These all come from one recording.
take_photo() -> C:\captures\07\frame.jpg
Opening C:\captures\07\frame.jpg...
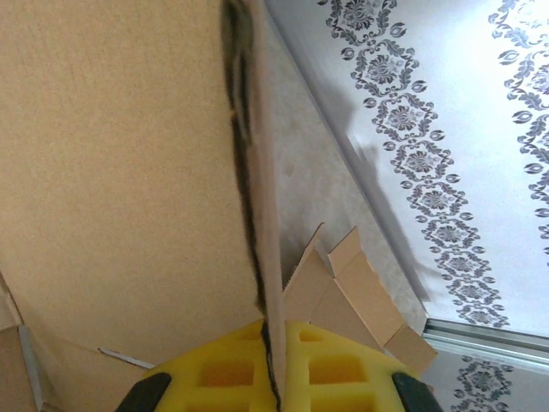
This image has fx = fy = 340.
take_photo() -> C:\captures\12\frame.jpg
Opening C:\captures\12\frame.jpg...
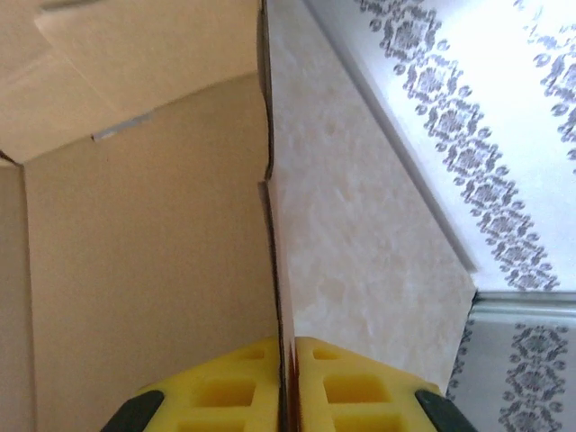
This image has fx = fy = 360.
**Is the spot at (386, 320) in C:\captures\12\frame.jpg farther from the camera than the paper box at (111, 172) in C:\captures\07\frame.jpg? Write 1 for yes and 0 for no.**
1

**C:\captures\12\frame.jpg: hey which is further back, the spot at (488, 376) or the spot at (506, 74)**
The spot at (488, 376)

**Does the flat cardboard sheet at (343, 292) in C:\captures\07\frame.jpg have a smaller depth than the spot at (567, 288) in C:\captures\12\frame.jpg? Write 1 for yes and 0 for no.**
1

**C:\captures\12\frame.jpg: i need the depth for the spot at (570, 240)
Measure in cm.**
46.9 cm

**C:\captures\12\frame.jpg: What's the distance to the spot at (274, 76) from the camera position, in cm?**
35.3 cm

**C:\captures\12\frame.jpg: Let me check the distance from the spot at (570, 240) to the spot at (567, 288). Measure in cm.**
9.9 cm

